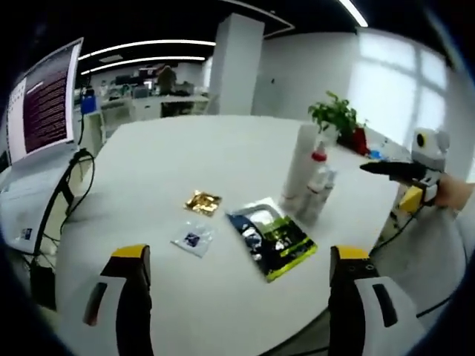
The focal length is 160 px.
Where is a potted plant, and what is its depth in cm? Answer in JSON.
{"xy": [338, 114], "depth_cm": 82.5}
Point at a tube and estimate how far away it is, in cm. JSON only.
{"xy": [300, 165], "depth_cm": 28.0}
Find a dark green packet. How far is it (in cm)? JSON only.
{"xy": [271, 239], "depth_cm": 26.0}
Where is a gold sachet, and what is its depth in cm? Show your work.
Pixel: (202, 202)
Endpoints: (190, 198), (218, 208)
Apparent size = sqrt((218 - 190)^2 + (208 - 198)^2) = 30 px
True size ≈ 6.4 cm
Distance from the camera = focal length * true size / apparent size = 160 * 6.4 / 30 = 34.1 cm
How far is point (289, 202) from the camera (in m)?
0.32
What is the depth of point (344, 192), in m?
0.43
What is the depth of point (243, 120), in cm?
107.2
